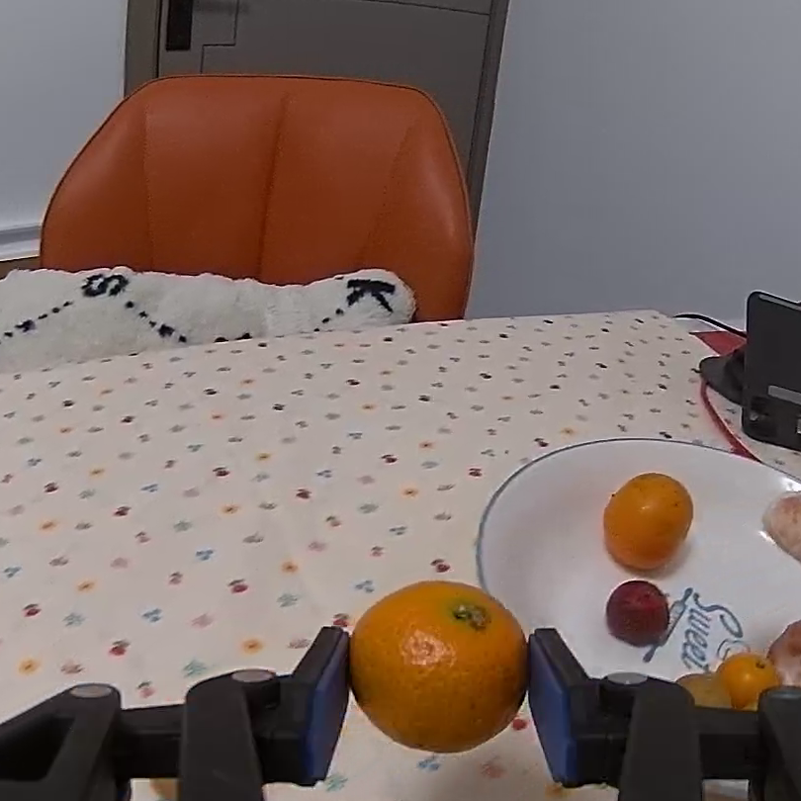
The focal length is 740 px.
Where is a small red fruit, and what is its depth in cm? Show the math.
Position in the image: (639, 611)
Edges: (637, 579), (637, 645)
Apparent span = 645 - 579 = 66 px
Real span ≈ 2.6 cm
Distance from the camera = focal length · real span / apparent span = 740 · 2.6 / 66 = 29.2 cm
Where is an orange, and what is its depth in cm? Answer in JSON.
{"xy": [436, 656], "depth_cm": 13.9}
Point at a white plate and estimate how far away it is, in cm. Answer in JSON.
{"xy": [733, 588], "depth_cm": 31.9}
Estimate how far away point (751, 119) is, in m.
1.02
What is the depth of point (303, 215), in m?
0.77
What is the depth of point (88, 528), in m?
0.31
